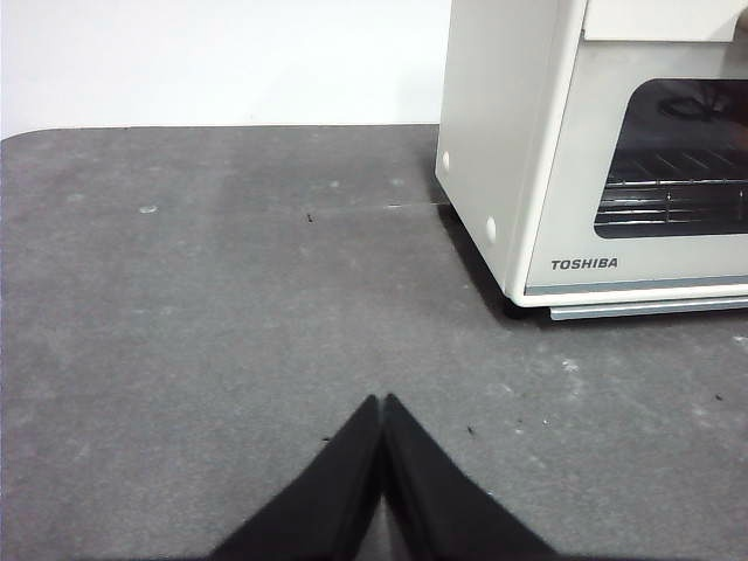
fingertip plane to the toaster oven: 17.3 cm
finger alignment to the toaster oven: right 10.7 cm, then up 3.5 cm
